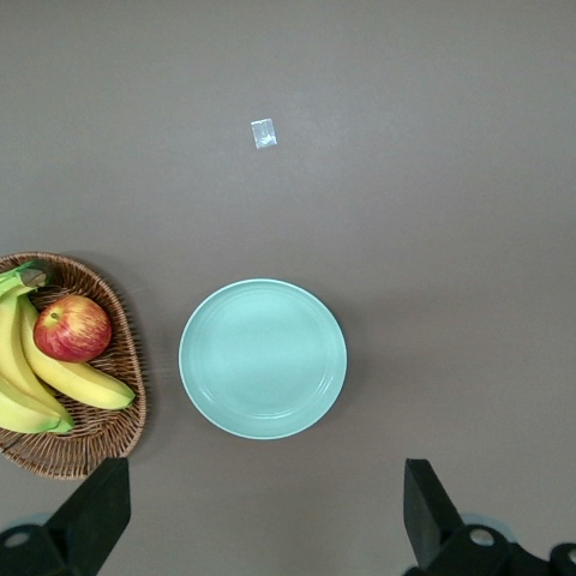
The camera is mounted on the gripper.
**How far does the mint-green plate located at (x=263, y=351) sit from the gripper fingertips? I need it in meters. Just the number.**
0.408

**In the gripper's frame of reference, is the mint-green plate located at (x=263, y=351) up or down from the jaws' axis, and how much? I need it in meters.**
0.044 down

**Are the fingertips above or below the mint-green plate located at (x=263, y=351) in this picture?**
below

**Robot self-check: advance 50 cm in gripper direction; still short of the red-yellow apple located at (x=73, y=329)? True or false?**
false

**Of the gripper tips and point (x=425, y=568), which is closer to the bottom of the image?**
point (x=425, y=568)

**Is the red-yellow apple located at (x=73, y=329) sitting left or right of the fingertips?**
left

